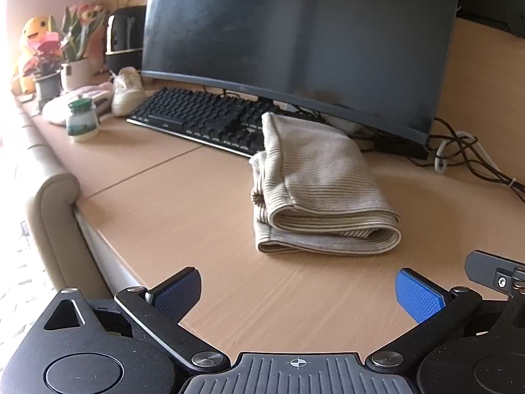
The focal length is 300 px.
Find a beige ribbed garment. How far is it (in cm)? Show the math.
Pixel: (321, 188)
Endpoints: (252, 182), (378, 185)
Span in pixels = sqrt((378 - 252)^2 + (185 - 182)^2) = 126 px
Physical span: about 15.5 cm
Distance = focal length * physical span / span in pixels = 300 * 15.5 / 126 = 36.9 cm
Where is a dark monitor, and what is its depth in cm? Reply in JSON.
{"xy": [297, 25], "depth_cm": 46.2}
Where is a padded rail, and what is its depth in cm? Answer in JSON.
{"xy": [46, 197], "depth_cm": 35.4}
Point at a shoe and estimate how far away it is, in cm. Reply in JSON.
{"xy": [127, 90], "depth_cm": 74.0}
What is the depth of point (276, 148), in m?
0.37
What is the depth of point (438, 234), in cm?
38.9
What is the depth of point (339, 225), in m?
0.33
